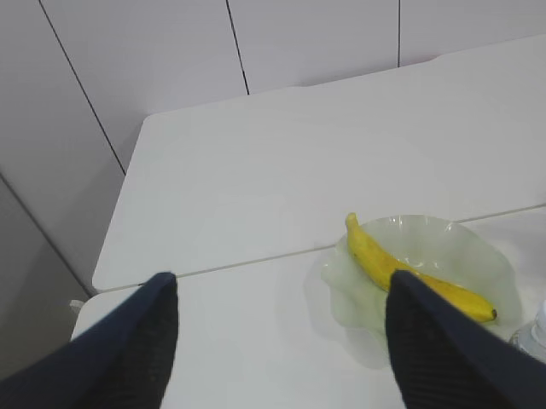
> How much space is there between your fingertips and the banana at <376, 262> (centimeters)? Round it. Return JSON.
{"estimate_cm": 45}
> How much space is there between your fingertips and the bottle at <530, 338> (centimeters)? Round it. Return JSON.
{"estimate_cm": 30}
